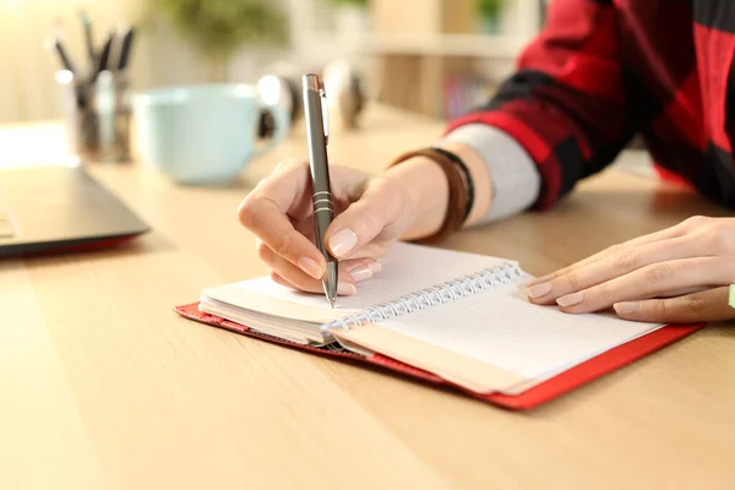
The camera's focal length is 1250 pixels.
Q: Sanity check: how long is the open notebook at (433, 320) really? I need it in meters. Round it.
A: 0.25 meters.
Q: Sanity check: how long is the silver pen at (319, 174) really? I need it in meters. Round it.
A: 0.14 meters.
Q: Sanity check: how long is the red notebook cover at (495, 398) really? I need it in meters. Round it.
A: 0.26 meters.
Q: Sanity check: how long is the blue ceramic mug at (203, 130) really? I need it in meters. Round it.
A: 0.13 meters.
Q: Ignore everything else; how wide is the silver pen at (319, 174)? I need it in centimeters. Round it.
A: Somewhere near 1 centimeter.
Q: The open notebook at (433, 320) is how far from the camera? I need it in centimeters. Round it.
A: Estimated at 68 centimeters.
